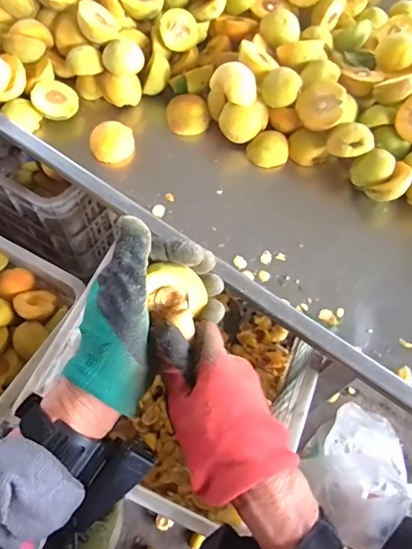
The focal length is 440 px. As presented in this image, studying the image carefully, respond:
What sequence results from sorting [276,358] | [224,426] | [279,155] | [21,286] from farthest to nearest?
[276,358]
[21,286]
[279,155]
[224,426]

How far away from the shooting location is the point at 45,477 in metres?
0.300

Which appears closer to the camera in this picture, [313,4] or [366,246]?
[366,246]

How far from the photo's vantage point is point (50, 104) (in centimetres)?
64.2

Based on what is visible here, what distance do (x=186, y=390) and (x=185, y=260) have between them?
100mm

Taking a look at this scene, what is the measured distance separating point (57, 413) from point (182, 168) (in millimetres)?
405

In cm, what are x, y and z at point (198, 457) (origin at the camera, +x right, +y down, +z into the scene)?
(-0.5, 13.0, 31.2)

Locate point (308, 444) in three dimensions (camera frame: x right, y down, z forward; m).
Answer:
(0.195, 0.324, 0.836)

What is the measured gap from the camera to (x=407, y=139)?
1.988 feet

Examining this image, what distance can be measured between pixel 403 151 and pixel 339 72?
0.147 meters

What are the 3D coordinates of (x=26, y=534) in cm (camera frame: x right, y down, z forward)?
(-12.4, 17.9, 30.2)

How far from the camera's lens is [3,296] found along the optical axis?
0.693 meters

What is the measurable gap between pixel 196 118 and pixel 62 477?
51.0 cm

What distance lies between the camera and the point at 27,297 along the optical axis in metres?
0.695

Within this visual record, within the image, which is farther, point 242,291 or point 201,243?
point 201,243

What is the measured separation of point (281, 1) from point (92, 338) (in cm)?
67.4

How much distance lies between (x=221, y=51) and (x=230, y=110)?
134 millimetres

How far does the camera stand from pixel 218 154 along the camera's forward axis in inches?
25.64

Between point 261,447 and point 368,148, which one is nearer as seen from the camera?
point 261,447

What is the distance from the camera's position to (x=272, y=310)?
0.474 m

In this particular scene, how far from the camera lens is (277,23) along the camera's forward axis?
66.0 centimetres

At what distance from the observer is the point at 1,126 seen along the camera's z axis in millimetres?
600

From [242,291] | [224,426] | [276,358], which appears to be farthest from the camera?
[276,358]
